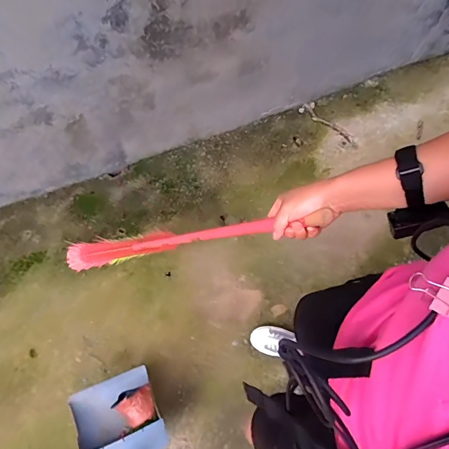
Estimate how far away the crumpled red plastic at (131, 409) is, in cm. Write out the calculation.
Opposite edges: (111, 407), (152, 393)
True size: about 12.8 cm
Size in the image = sqrt((152 - 111)^2 + (407 - 393)^2) = 43 px
Focal length: about 380 px
Distance = focal length * true size / size in the image = 380 * 12.8 / 43 = 113.1 cm
